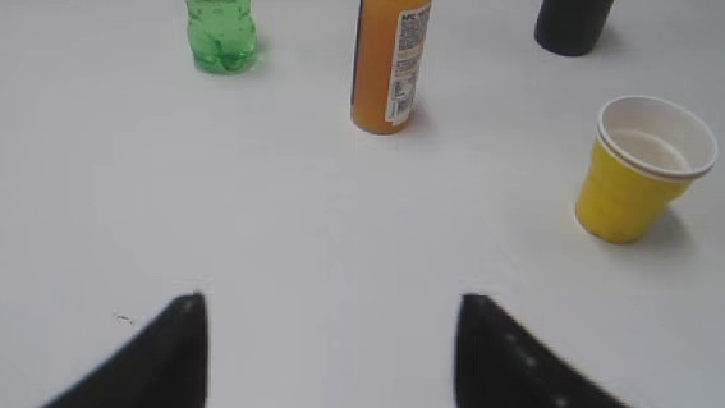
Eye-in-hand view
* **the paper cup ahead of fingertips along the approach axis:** 305 millimeters
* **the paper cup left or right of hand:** right
